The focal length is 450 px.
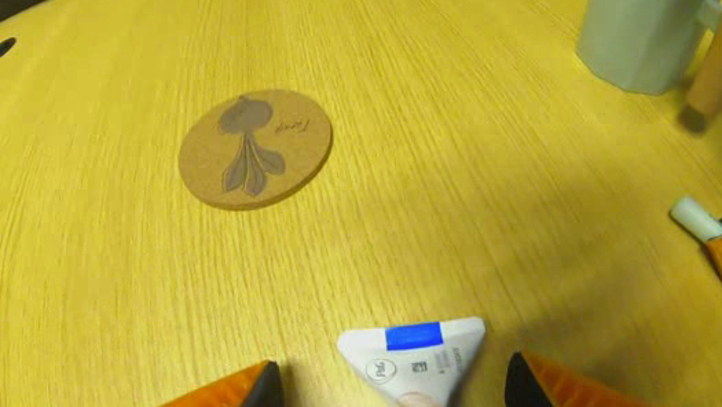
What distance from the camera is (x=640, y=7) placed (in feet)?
0.504

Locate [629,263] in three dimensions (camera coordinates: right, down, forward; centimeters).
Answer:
(9.9, 2.6, 14.0)

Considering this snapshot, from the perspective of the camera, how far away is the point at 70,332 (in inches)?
5.64

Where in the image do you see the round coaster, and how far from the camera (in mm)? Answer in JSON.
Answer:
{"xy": [255, 147], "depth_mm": 190}

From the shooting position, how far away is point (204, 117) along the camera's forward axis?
0.208 meters

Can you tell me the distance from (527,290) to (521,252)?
0.055ft

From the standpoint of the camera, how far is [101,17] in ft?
1.056

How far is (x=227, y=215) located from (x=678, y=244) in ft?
0.598

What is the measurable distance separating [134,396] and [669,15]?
11.15 inches

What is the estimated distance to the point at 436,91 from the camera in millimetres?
204

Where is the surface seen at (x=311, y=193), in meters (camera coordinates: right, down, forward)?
(-0.020, -0.005, 0.175)

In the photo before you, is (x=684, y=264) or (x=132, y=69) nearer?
(x=684, y=264)

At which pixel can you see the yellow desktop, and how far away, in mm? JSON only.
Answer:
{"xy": [66, 234], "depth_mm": 173}

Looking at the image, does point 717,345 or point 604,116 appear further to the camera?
point 604,116

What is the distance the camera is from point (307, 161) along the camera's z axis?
0.182 meters

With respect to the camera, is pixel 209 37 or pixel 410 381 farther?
pixel 209 37

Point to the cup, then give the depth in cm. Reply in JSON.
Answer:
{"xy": [647, 8], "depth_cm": 15.1}

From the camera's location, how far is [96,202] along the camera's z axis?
18.3cm

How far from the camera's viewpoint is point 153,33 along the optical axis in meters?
0.276

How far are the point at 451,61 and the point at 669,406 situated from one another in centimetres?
20.7
